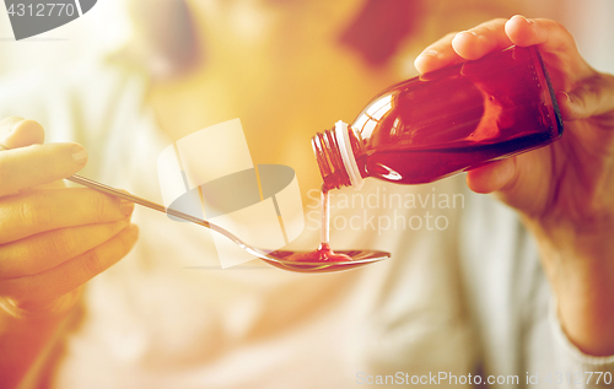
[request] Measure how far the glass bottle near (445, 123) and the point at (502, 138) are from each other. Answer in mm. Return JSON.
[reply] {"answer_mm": 25}
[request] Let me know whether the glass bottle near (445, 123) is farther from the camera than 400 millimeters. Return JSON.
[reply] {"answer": false}
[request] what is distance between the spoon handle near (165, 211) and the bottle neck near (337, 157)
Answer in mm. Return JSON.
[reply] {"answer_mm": 110}
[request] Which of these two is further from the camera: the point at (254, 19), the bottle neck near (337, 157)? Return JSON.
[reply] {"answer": "point at (254, 19)"}
